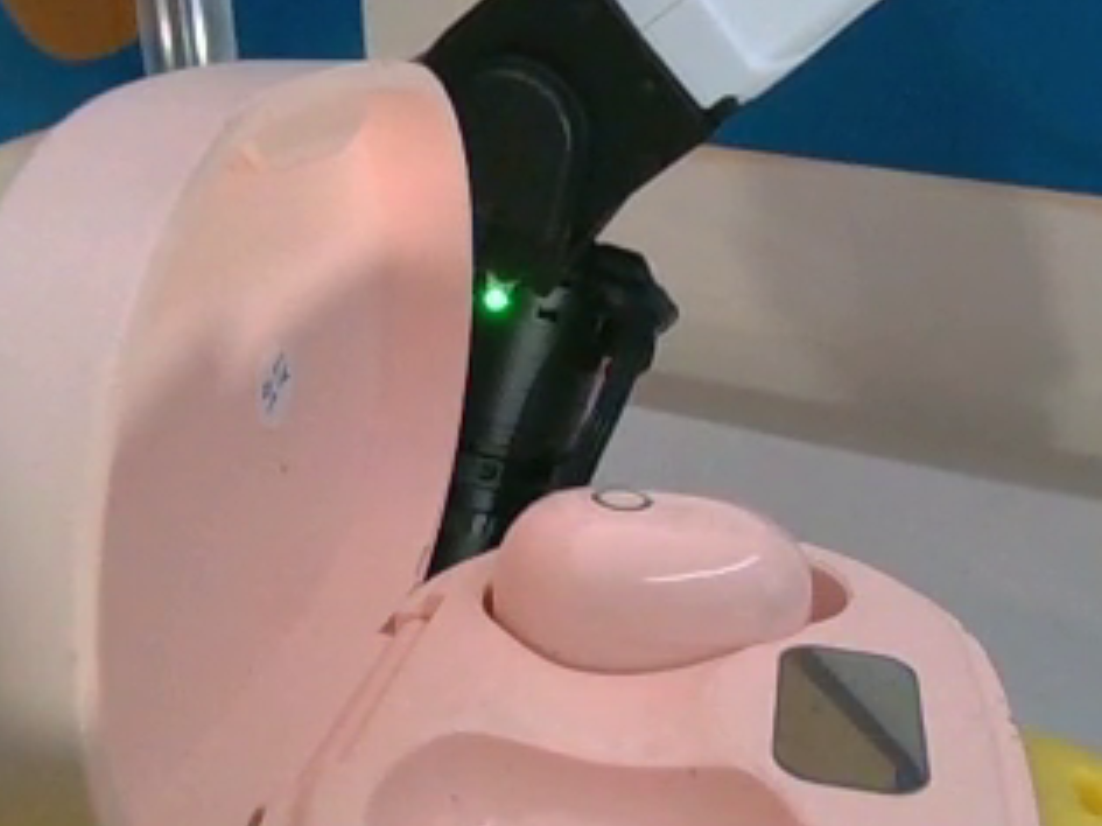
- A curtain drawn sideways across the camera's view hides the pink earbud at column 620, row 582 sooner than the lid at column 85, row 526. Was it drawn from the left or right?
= right
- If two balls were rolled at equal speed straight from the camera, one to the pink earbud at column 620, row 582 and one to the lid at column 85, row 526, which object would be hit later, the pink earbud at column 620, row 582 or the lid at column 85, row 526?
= the pink earbud
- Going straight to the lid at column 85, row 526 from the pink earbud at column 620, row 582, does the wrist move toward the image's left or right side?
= left
